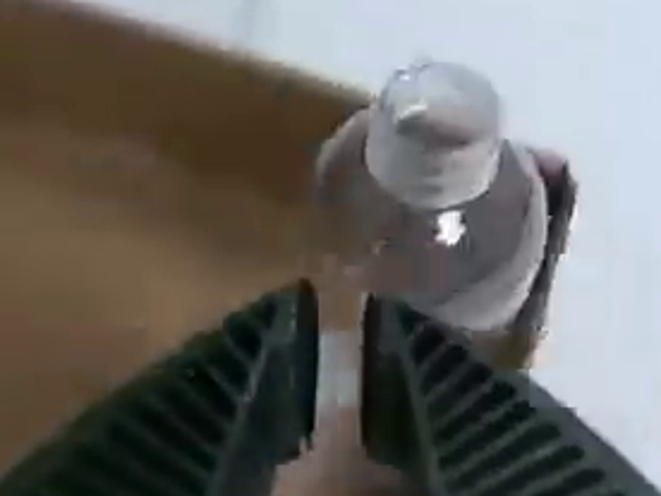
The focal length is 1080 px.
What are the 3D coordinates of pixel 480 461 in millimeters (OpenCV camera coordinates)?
(14, 20, 102)

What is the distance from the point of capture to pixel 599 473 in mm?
100

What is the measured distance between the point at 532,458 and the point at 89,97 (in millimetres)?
194

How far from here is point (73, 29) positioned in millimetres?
250

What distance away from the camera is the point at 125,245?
277 millimetres

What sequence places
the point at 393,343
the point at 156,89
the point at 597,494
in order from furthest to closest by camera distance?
the point at 156,89 → the point at 393,343 → the point at 597,494

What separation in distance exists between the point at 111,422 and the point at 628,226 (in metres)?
0.21

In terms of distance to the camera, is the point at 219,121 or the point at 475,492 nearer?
the point at 475,492

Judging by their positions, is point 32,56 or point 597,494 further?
point 32,56

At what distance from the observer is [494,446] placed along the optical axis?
10.4 centimetres

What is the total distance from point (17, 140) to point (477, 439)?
0.21 m

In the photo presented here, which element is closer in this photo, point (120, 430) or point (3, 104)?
point (120, 430)

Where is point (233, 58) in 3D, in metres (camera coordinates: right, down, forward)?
(-0.022, -0.042, 0.241)

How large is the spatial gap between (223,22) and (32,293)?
10.1cm

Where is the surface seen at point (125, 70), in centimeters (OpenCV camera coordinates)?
(-4.9, -4.2, 25.8)

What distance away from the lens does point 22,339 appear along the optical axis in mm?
264

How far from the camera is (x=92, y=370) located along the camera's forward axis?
0.26 m

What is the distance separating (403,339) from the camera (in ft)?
0.42

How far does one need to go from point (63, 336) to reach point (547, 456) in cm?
18.2

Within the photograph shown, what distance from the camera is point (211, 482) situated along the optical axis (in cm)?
10.0

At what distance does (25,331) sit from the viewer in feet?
0.87

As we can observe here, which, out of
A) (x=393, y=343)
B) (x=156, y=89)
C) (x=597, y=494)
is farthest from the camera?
(x=156, y=89)

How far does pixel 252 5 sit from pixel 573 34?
9.9 centimetres
